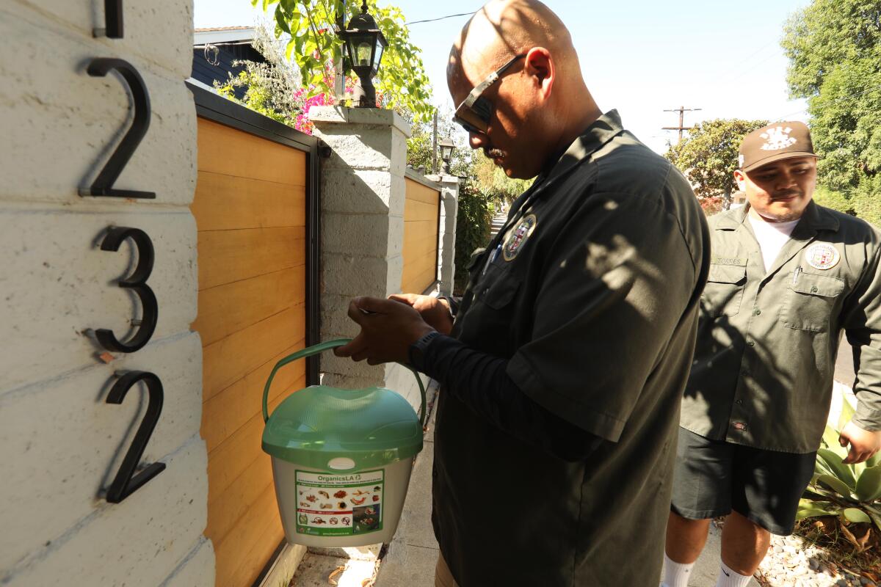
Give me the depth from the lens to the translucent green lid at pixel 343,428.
1.015 m
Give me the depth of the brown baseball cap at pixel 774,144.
1.527 m
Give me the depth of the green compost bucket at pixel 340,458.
0.993 m
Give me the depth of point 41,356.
0.642 m
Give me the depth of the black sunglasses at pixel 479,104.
0.952 m
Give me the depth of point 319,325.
1.836 m
